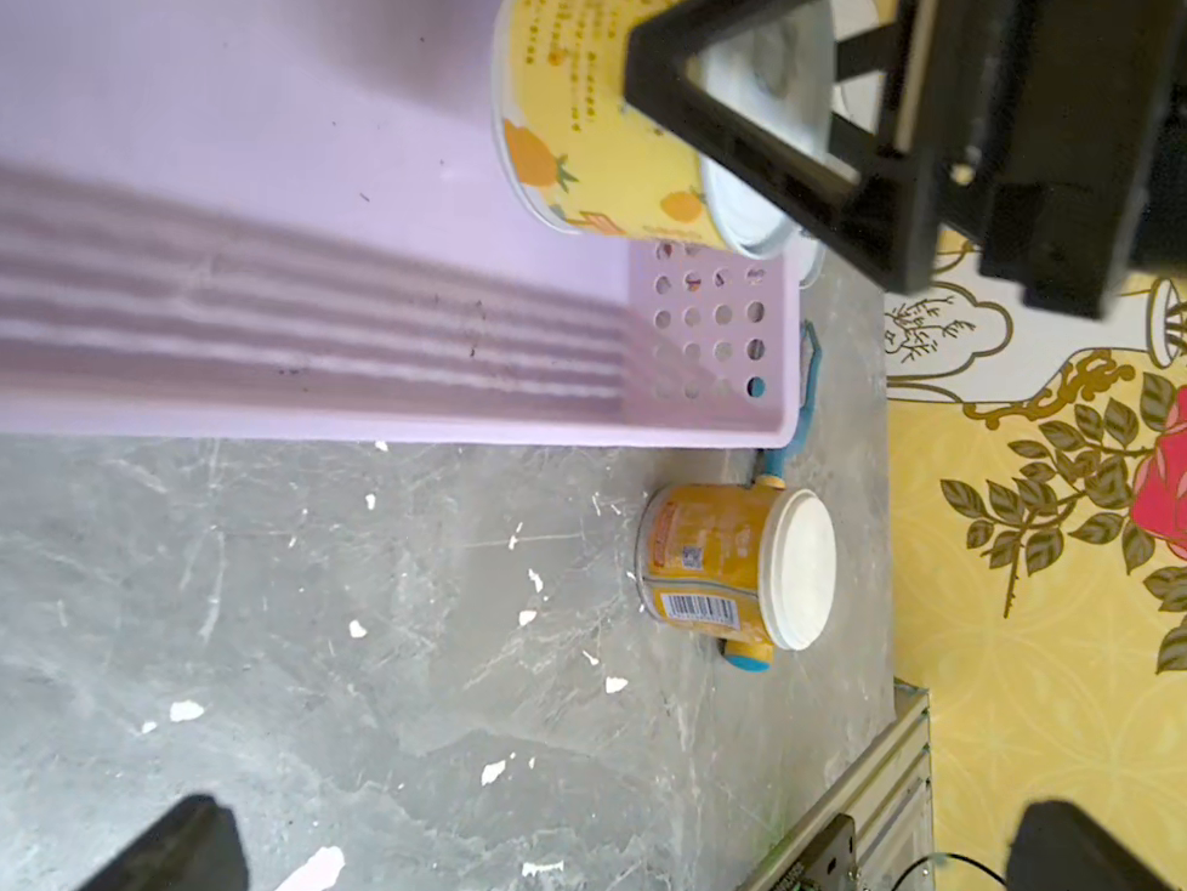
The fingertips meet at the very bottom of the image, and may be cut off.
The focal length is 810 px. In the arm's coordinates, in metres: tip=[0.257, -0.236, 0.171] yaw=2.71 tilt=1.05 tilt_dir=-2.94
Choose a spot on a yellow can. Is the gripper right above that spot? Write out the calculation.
Yellow can: pixel (577, 79)
Where the gripper would land: (43, 645)
Error right in the image ≈ 0.070 m
Error up in the image ≈ 0.126 m
Image right, in the arm's axes = (cos(yaw), sin(yaw)) = (cos(2.71), sin(2.71)) = (-0.908, 0.418)
Image up, in the arm's axes = (-sin(yaw), cos(yaw)) = (-0.418, -0.908)
Move = error right * image right + error up * image up = 0.070 * (-0.908, 0.418) + 0.126 * (-0.418, -0.908) = (-0.116, -0.085) m
Target = tip + move = (0.257, -0.236) + (-0.116, -0.085) = (0.141, -0.321) m
Length of the move = sqrt((-0.116)^2 + (-0.085)^2) = 0.144 m
Lined up (within 0.02 m)? 0.144 >= 0.02, so no
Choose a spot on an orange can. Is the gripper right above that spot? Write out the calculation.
Orange can: pixel (734, 568)
Where the gripper would land: (43, 645)
Error right in the image ≈ 0.242 m
Error up in the image ≈ -0.007 m (measured parallel to the ground, though from here the point appears above the landing spot)
Image right, in the arm's axes = (cos(yaw), sin(yaw)) = (cos(2.71), sin(2.71)) = (-0.908, 0.418)
Image up, in the arm's axes = (-sin(yaw), cos(yaw)) = (-0.418, -0.908)
Move = error right * image right + error up * image up = 0.242 * (-0.908, 0.418) + (-0.007) * (-0.418, -0.908) = (-0.217, 0.108) m
Target = tip + move = (0.257, -0.236) + (-0.217, 0.108) = (0.040, -0.128) m
Length of the move = sqrt((-0.217)^2 + 0.108^2) = 0.242 m
Lined up (within 0.02 m)? 0.242 >= 0.02, so no
